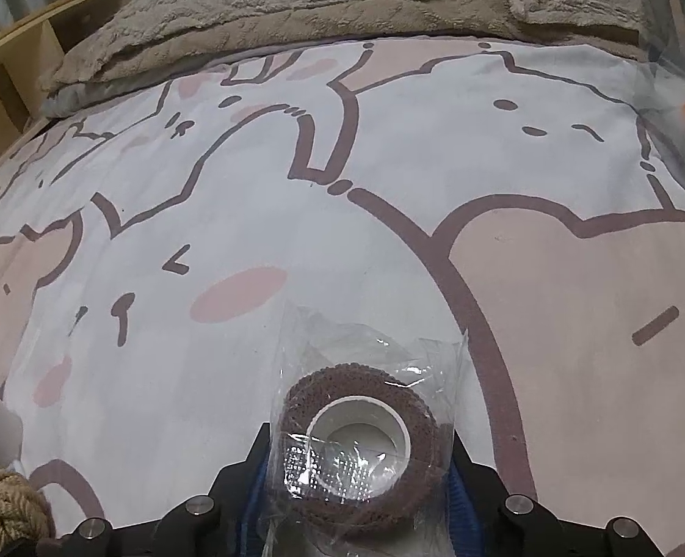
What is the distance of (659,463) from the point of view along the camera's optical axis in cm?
8.4

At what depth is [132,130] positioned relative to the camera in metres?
0.396

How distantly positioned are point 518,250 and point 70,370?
0.241 m

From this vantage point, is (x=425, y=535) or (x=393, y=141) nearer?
(x=425, y=535)

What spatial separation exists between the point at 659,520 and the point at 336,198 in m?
0.209

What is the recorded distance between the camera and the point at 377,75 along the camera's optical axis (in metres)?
0.318

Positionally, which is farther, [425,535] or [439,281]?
[439,281]

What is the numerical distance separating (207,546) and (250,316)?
0.109m

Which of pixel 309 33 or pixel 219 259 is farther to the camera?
pixel 309 33

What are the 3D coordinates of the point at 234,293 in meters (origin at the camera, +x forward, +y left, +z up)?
(0.173, 0.051, -0.006)

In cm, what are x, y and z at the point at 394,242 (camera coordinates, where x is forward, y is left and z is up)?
(17.5, -2.4, 1.7)

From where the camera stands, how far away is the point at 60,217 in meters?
0.305

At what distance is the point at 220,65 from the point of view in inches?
21.06

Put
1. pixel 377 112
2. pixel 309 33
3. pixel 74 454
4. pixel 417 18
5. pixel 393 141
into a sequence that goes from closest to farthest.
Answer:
pixel 74 454
pixel 393 141
pixel 377 112
pixel 417 18
pixel 309 33

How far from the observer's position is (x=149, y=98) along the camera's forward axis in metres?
0.449

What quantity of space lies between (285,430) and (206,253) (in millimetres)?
128

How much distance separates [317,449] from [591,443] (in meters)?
0.092

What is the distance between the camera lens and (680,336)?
0.113m

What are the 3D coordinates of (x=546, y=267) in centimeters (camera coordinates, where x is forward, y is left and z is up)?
(15.0, -9.0, 0.7)

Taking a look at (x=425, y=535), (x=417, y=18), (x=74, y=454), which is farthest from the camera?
(x=417, y=18)

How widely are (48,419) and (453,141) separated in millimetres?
291

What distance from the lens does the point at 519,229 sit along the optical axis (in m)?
0.167

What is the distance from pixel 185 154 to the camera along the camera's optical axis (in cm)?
29.7
